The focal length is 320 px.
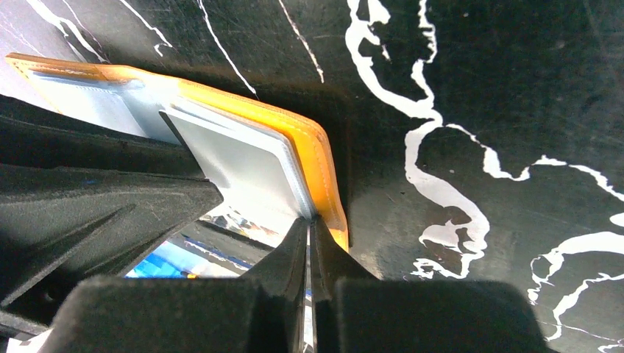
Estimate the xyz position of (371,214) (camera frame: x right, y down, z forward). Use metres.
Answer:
(0.023, 0.014, 0.128)

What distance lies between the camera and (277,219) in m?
0.157

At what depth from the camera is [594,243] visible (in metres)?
0.084

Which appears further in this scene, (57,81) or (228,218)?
(228,218)

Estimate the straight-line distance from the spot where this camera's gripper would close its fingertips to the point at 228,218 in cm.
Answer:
9.6

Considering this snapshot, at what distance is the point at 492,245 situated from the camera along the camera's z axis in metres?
0.106

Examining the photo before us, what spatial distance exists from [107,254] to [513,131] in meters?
0.146

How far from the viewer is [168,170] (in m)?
0.144

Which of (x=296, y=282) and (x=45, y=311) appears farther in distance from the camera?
(x=45, y=311)

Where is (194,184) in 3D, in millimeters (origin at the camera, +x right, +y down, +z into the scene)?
(-49, 2, 132)

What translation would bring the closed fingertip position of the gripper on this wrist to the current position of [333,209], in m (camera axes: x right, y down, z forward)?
(0.010, -0.008, -0.024)

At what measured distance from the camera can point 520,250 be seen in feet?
0.331

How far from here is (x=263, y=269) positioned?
0.274 ft

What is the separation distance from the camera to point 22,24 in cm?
14.1

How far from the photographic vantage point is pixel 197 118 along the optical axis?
0.117m

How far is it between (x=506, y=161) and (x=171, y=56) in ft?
0.348

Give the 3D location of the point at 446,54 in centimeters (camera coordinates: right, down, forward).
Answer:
(2.7, -2.5, 6.3)

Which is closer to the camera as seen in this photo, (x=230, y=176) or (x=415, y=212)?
(x=415, y=212)

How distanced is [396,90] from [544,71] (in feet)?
0.094

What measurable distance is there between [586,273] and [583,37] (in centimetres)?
7.8

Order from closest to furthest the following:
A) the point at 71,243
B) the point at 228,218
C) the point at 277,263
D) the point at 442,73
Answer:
the point at 442,73 < the point at 277,263 < the point at 71,243 < the point at 228,218

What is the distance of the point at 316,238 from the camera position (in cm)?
11.0

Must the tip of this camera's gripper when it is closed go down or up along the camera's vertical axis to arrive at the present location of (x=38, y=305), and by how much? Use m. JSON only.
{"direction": "down", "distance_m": 0.027}

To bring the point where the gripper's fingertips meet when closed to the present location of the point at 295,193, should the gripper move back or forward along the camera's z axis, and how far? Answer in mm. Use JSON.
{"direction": "back", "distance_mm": 27}

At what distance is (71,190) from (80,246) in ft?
0.078

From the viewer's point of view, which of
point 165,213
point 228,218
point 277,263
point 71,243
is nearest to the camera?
point 277,263

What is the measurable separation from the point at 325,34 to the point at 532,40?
0.132ft
